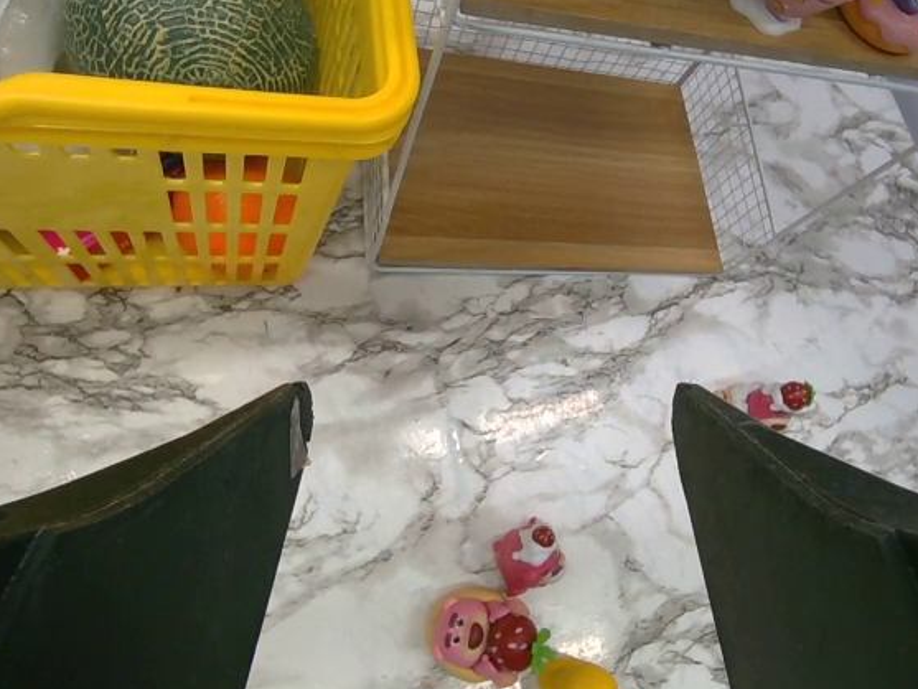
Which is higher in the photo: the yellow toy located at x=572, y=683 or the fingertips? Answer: In the photo, the fingertips appear higher than the yellow toy located at x=572, y=683.
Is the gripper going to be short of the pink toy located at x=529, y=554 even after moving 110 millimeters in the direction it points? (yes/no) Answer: no
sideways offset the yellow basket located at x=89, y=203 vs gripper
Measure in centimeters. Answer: Roughly 17.8 centimeters to the left.
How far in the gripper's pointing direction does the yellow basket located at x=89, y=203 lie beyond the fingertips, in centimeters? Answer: It's 13.4 centimeters.
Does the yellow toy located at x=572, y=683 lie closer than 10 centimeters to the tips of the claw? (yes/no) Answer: no
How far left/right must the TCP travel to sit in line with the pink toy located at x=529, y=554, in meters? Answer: About 0.014 meters to the right, I think.
